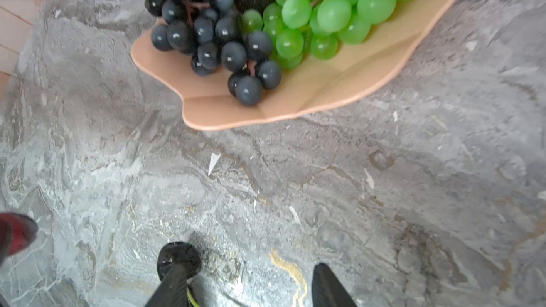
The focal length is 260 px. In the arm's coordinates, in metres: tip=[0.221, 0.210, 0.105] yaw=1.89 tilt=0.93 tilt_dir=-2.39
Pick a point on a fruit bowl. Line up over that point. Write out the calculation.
Fruit bowl: at (294, 109)
Going straight down, the gripper lands at: (312, 257)
Error right in the picture ≈ 0.012 m, ignoring height (the point only appears left of the landing spot because of the viewpoint)
Error up in the picture ≈ 0.077 m
Picture right, in the arm's axes = (cos(yaw), sin(yaw)) = (cos(1.89), sin(1.89)) = (-0.314, 0.949)
Picture up, in the arm's axes = (-sin(yaw), cos(yaw)) = (-0.949, -0.314)
Move = error right × picture right + error up × picture up = 0.012 × (-0.314, 0.949) + 0.077 × (-0.949, -0.314) = (-0.077, -0.013) m
Target = tip + move = (0.221, 0.210) + (-0.077, -0.013) = (0.144, 0.197) m
Length of the move = √((-0.077)² + (-0.013)²) = 0.078 m
Lined up before moving (within 0.02 m)? 0.078 ≥ 0.02, so no
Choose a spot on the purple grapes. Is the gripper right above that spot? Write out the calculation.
Purple grapes: at (206, 5)
Going straight down, the gripper lands at: (312, 257)
Error right in the picture ≈ -0.048 m
Error up in the picture ≈ 0.169 m
Picture right, in the arm's axes = (cos(yaw), sin(yaw)) = (cos(1.89), sin(1.89)) = (-0.314, 0.949)
Picture up, in the arm's axes = (-sin(yaw), cos(yaw)) = (-0.949, -0.314)
Move = error right × picture right + error up × picture up = -0.048 × (-0.314, 0.949) + 0.169 × (-0.949, -0.314) = (-0.145, -0.099) m
Target = tip + move = (0.221, 0.210) + (-0.145, -0.099) = (0.076, 0.111) m
Length of the move = √((-0.145)² + (-0.099)²) = 0.176 m
Lined up (within 0.02 m)? 0.176 ≥ 0.02, so no
